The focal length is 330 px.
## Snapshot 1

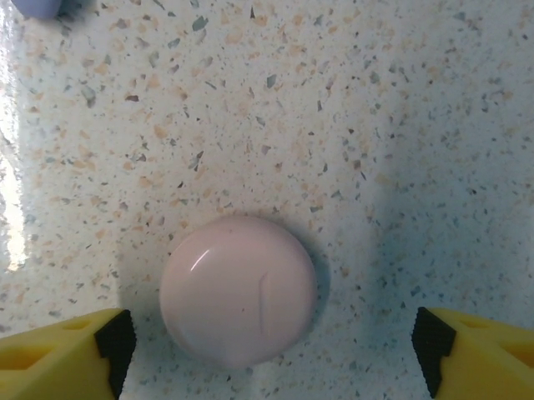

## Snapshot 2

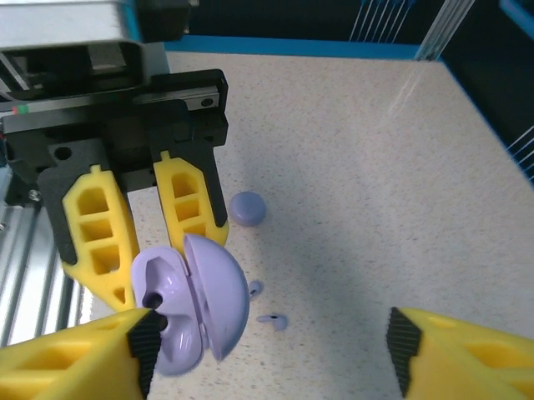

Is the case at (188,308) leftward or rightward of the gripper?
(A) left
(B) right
(A) left

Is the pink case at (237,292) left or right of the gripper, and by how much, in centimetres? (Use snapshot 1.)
1.0 centimetres left.

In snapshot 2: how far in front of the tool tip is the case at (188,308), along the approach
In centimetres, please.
2.4 centimetres.

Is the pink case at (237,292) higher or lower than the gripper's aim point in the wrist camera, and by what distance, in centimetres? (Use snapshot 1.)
0.6 centimetres up.

